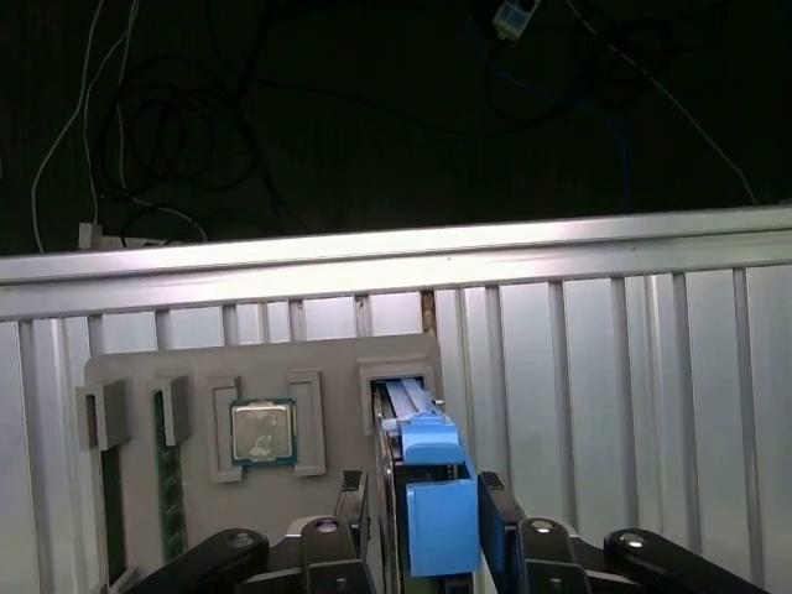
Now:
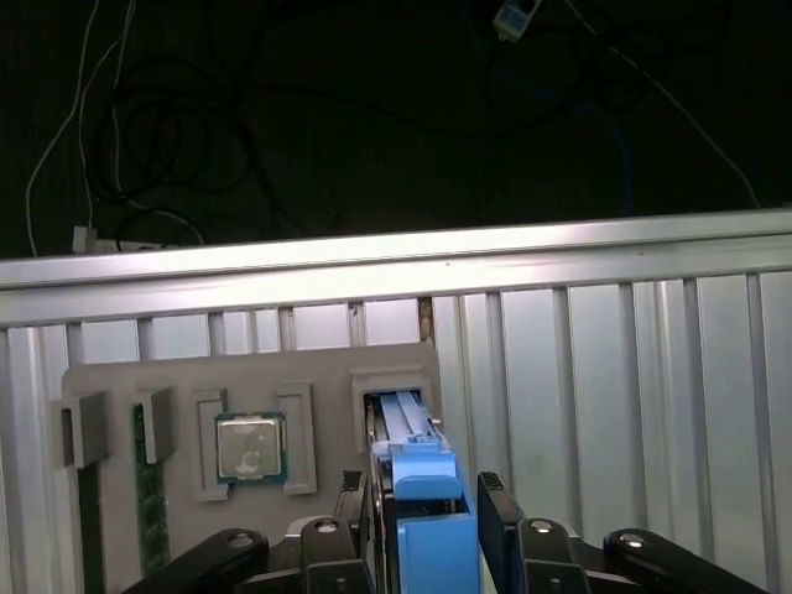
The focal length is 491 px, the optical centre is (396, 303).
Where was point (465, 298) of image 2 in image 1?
[466, 292]
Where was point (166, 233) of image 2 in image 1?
[170, 229]
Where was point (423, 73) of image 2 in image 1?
[424, 71]
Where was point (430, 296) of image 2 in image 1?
[432, 289]
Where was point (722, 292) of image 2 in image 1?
[709, 286]
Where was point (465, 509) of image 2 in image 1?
[467, 475]
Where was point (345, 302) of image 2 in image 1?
[352, 295]
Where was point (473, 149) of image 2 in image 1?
[473, 146]
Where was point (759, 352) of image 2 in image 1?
[744, 342]
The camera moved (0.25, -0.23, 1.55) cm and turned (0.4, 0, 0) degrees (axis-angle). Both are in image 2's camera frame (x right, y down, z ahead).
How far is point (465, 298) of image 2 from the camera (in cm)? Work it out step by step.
Match in image 1: (466, 292)
Lens distortion: small
Without the rotation = (466, 292) rotated by (-0.4, 0, 0) degrees = (466, 295)
Shift in y = 295 - 298 = -3 px, too small to triangulate
Estimated depth: about 28.3 cm
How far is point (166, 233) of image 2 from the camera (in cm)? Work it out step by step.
Match in image 1: (170, 229)
Lens distortion: small
Without the rotation = (170, 229) rotated by (-0.4, 0, 0) degrees = (170, 233)
Shift in x = 170 - 166 = 4 px, too small to triangulate
Estimated depth: about 110.1 cm
